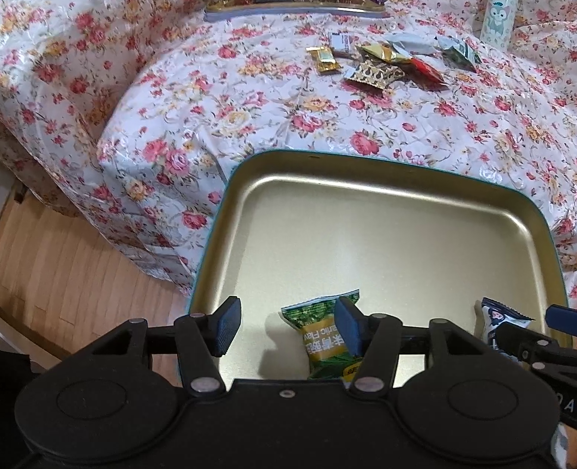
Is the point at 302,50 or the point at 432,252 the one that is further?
the point at 302,50

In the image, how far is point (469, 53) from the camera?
0.28 m

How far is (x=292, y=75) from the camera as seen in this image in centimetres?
28.0

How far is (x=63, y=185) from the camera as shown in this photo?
1.009 ft

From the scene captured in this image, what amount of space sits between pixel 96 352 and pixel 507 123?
421mm

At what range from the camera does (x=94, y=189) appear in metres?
0.30

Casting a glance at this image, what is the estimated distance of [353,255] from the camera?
0.718ft

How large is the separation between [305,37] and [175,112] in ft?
0.70

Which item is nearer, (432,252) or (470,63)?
(432,252)

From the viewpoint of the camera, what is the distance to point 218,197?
0.844 ft

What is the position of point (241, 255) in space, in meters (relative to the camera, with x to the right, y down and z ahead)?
(-0.038, 0.016, 0.222)

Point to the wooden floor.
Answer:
(43,255)

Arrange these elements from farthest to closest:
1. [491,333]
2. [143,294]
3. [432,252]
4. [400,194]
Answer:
[143,294] → [400,194] → [432,252] → [491,333]

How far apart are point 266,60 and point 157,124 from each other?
154mm

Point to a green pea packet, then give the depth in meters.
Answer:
[319,337], 0.165 meters

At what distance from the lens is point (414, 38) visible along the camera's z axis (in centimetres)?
28.7

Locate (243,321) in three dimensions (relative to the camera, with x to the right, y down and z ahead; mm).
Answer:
(-33, 64, 199)

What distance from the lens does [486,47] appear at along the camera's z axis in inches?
12.67

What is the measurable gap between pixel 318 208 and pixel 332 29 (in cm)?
30.6
